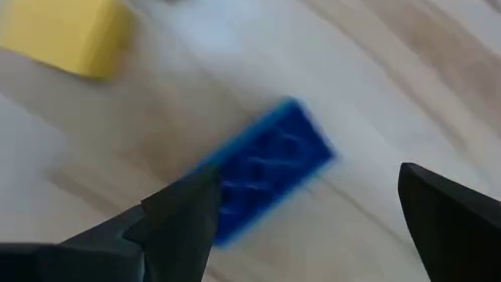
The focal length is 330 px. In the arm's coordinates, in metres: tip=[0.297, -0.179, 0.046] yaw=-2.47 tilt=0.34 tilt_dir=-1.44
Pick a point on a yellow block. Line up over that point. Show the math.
Yellow block: pixel (60, 16)
Where the gripper would land: (292, 163)
Gap right in the image ≈ -0.081 m
Gap up in the image ≈ 0.053 m
Image right, in the arm's axes = (cos(yaw), sin(yaw)) = (cos(-2.47), sin(-2.47)) = (-0.783, -0.622)
Image up, in the arm's axes = (-sin(yaw), cos(yaw)) = (0.622, -0.783)
Move = gap right × image right + gap up × image up = -0.081 × (-0.783, -0.622) + 0.053 × (0.622, -0.783) = (0.096, 0.009) m
New position = tip + move = (0.297, -0.179) + (0.096, 0.009) = (0.393, -0.170) m
Length of the move = √(0.096² + 0.009²) = 0.096 m
Already lined up (within 0.02 m)? 0.096 ≥ 0.02, so no
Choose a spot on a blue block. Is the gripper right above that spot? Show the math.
Blue block: pixel (269, 166)
Where the gripper would land: (292, 163)
Gap right in the image ≈ -0.010 m
Gap up in the image ≈ -0.001 m
Image right, in the arm's axes = (cos(yaw), sin(yaw)) = (cos(-2.47), sin(-2.47)) = (-0.783, -0.622)
Image up, in the arm's axes = (-sin(yaw), cos(yaw)) = (0.622, -0.783)
Move = gap right × image right + gap up × image up = -0.010 × (-0.783, -0.622) + (-0.001) × (0.622, -0.783) = (0.007, 0.007) m
New position = tip + move = (0.297, -0.179) + (0.007, 0.007) = (0.304, -0.172) m
Length of the move = √(0.007² + 0.007²) = 0.010 m
Lined up (within 0.02 m)? 0.010 < 0.02, so yes
